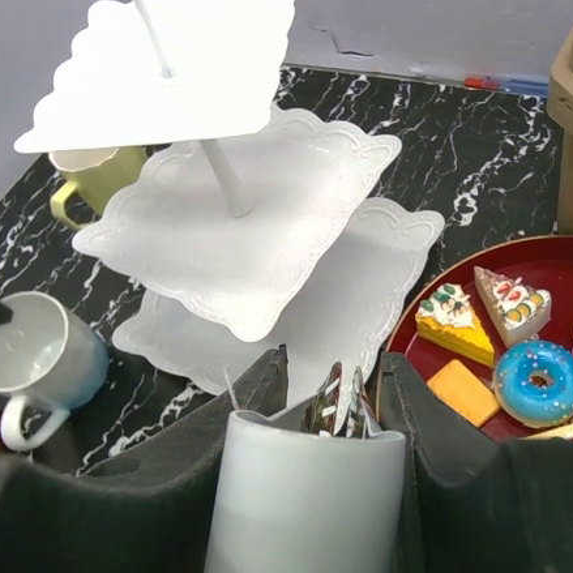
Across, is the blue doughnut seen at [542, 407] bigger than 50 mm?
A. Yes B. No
A
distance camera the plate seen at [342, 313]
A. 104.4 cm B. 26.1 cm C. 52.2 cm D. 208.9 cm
C
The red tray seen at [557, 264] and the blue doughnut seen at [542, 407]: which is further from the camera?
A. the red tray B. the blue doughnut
A
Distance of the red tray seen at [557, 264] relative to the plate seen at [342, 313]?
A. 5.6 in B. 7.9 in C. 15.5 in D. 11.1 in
B
